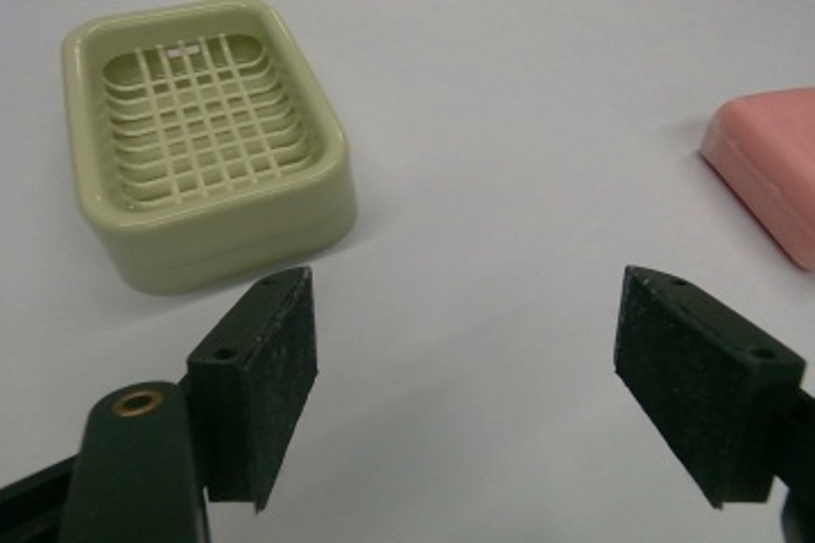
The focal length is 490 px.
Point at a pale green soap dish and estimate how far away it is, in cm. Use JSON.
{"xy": [209, 143], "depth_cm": 19.2}
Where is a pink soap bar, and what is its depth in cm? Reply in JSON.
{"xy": [802, 159], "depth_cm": 18.2}
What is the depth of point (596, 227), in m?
0.194
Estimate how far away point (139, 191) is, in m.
0.170
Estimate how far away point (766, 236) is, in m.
0.196
